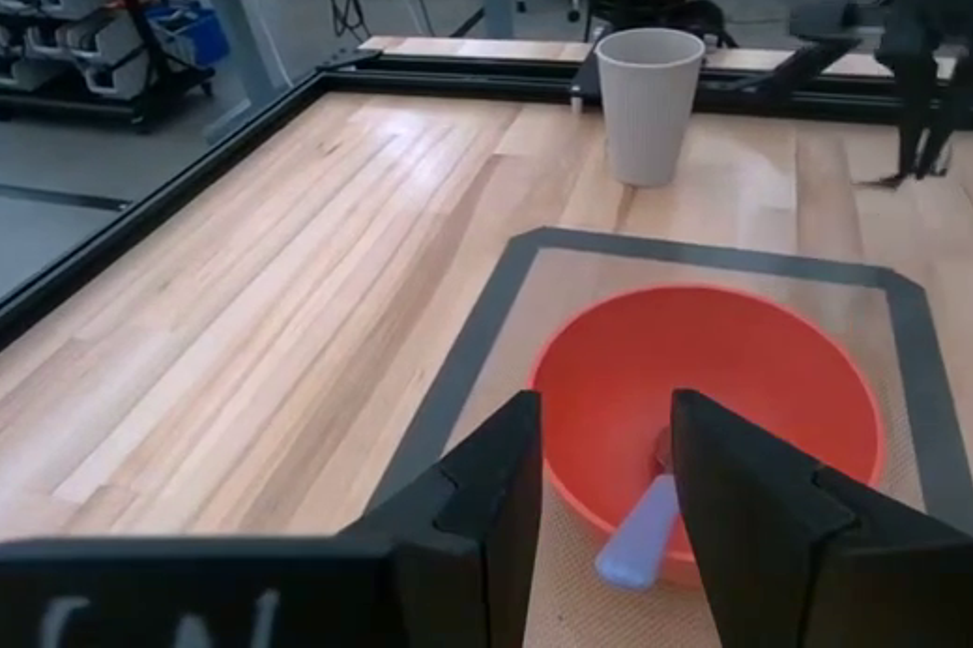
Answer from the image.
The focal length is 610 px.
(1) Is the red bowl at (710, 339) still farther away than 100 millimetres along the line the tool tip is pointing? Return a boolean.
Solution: True
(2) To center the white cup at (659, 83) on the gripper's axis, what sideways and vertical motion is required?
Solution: Right by 2.6 inches; up by 2.6 inches.
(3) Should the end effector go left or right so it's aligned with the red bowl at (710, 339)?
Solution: Right.
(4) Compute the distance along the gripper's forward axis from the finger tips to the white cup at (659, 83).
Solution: 15.4 inches.
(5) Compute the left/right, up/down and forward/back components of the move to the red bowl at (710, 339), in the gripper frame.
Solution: Right by 2.9 inches; down by 2.7 inches; forward by 8.1 inches.
